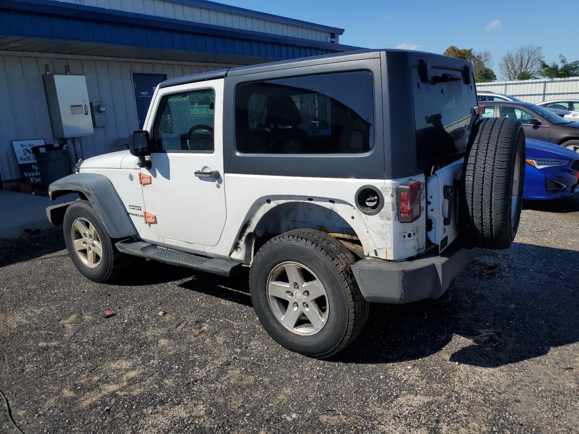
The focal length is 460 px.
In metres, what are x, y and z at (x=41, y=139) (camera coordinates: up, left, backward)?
(1.58, 5.07, -9.41)

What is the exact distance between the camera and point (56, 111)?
9406 millimetres

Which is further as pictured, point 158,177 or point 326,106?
point 158,177

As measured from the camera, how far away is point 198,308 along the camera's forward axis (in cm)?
424

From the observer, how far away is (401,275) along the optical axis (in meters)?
2.84

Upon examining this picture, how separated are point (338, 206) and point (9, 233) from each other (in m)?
5.61

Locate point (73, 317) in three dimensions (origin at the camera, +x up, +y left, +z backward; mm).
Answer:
(-904, 1940, -4129)

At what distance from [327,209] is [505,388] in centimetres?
165

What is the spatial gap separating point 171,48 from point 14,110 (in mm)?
3271

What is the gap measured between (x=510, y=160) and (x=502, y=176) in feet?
0.49

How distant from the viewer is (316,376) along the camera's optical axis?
314cm

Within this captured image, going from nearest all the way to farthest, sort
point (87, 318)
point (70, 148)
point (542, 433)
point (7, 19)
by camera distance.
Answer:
point (542, 433) < point (87, 318) < point (7, 19) < point (70, 148)

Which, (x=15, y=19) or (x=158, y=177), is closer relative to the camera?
(x=158, y=177)

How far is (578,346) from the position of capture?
11.1 ft

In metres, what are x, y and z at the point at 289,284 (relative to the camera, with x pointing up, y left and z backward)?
(-0.48, 0.00, -3.32)

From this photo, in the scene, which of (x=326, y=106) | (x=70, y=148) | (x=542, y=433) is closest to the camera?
(x=542, y=433)

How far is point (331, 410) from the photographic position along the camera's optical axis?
2781mm

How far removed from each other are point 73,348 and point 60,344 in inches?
6.0

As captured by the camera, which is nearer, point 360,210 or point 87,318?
point 360,210

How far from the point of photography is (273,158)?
10.9 feet

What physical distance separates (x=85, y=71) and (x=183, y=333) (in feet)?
27.2

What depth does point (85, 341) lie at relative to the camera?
371 centimetres

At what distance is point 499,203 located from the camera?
9.93 ft
